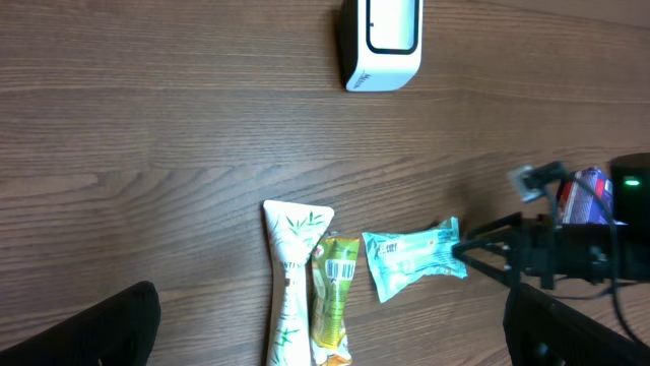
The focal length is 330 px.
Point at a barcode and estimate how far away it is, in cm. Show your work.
Pixel: (339, 267)
Edges: (326, 269), (353, 269)
Size in the image = 353 - 326 = 27 px
True size ≈ 2.9 cm
Distance = focal length × true size / size in the image = 330 × 2.9 / 27 = 35.4 cm
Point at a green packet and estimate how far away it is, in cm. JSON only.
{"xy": [411, 255], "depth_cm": 41.1}
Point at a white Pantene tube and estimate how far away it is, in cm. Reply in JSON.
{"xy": [297, 222], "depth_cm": 36.5}
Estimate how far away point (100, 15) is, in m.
0.346
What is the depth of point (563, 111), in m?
0.590
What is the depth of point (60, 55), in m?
0.329
